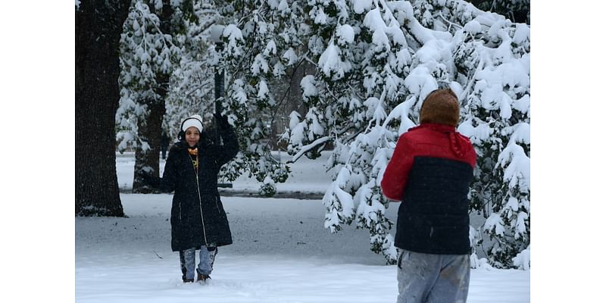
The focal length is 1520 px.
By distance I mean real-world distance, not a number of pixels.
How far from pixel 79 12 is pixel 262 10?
4.09 meters

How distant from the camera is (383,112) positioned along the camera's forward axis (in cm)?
1748

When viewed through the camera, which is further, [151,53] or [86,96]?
[151,53]

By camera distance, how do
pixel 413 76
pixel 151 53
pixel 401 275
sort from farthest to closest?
pixel 151 53, pixel 413 76, pixel 401 275

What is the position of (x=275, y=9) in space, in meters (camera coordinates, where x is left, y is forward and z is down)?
(0.38, 20.76, -1.95)

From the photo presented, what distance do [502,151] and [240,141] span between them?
698 cm

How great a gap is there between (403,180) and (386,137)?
939 centimetres

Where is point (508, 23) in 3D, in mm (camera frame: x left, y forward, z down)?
(-2469, 18197, -1533)

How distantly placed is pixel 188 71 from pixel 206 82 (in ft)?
42.5

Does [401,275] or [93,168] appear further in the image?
[93,168]

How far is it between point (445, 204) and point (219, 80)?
2144 centimetres

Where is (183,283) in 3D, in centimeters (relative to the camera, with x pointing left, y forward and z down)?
(108, 1375, 120)

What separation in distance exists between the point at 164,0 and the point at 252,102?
33.1 ft

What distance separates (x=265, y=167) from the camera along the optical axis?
23.1 meters

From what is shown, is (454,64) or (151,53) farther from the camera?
(151,53)

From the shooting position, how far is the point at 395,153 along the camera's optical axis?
776 centimetres

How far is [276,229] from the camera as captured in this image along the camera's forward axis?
2680 centimetres

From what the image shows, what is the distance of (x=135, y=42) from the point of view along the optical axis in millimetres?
32118

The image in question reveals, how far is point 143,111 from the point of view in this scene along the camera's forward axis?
123 ft

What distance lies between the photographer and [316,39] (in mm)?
19198

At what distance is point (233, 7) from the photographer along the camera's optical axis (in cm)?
2951

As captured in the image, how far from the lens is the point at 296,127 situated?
20.0 meters

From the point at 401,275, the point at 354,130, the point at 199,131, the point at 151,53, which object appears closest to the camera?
the point at 401,275
